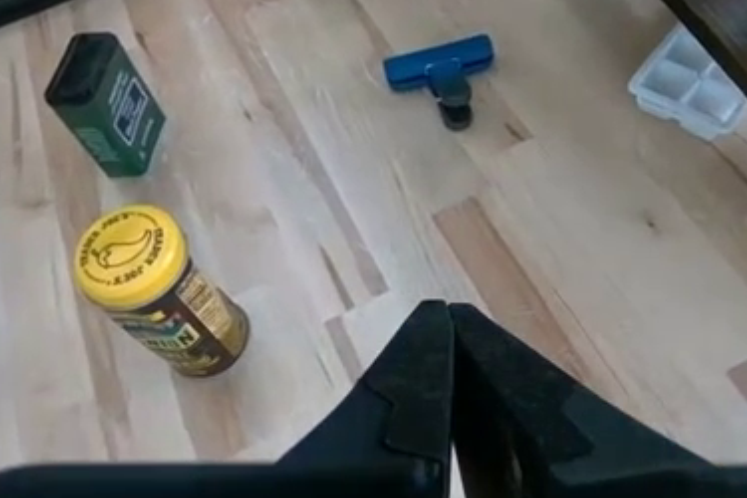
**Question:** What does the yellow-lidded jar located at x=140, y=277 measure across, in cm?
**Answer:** around 4.4 cm

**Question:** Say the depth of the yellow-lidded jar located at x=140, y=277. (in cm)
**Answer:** around 27.4 cm

